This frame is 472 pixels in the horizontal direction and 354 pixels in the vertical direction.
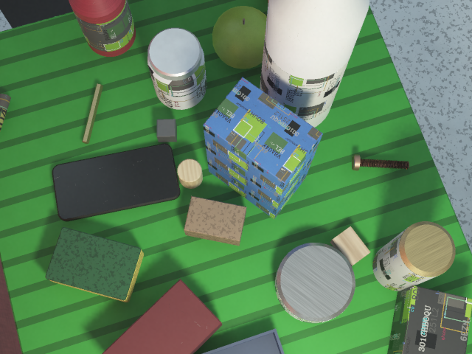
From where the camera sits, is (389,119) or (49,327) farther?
(389,119)

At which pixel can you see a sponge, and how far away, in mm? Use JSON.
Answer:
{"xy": [95, 264], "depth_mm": 730}

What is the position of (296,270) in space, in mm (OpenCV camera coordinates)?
(65, 100, 727)

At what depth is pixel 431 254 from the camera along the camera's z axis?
0.63 meters

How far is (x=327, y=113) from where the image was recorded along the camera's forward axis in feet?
2.62

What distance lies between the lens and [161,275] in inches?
29.91

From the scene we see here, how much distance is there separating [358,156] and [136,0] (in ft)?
1.11

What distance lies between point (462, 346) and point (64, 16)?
0.60 m

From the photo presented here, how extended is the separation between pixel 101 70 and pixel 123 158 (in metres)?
0.12

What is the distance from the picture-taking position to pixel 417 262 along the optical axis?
0.63 meters

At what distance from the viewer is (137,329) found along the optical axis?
2.265 ft

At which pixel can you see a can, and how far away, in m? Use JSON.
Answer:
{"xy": [414, 256], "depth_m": 0.632}

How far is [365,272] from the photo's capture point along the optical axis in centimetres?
76.2

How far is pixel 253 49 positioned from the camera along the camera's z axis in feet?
2.53

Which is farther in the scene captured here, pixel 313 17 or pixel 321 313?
pixel 321 313

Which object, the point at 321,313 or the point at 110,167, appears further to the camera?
the point at 110,167

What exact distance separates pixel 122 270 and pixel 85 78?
0.25 metres

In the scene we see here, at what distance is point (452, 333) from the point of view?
677 millimetres

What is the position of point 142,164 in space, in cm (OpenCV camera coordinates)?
(-10.8, -1.4, 78.5)
